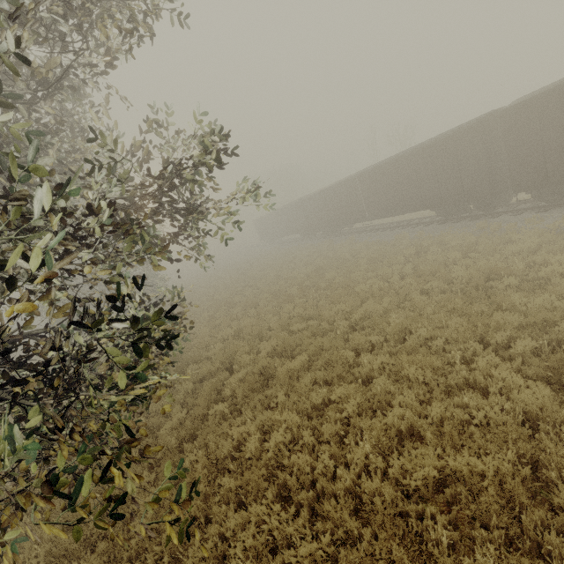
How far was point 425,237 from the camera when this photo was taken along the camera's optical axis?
55.0 feet

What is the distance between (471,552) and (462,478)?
79cm

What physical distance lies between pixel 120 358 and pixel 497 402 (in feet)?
19.5

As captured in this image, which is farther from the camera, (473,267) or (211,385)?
(473,267)

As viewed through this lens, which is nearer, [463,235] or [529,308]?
[529,308]

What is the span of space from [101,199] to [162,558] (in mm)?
5471

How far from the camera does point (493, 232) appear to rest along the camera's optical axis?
526 inches

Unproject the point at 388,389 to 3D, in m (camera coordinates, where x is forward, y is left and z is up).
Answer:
(6.24, -2.35, -2.37)

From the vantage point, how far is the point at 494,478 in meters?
3.70

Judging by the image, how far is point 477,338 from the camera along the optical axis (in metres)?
6.49

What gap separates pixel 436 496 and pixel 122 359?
15.5 feet

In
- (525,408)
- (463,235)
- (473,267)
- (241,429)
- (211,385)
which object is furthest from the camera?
(463,235)

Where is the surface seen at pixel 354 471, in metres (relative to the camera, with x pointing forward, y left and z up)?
(4.74, -1.22, -3.18)

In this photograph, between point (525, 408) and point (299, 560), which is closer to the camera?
point (299, 560)

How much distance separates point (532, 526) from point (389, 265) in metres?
12.2

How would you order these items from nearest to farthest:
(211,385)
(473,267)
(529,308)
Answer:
(529,308)
(211,385)
(473,267)

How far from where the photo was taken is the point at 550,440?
419cm

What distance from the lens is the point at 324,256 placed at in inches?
883

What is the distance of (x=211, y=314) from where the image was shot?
1809cm

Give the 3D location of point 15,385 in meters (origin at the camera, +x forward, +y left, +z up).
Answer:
(2.60, 2.46, -0.95)

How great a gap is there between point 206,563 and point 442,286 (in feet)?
32.2

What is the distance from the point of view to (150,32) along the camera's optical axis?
4.98 meters
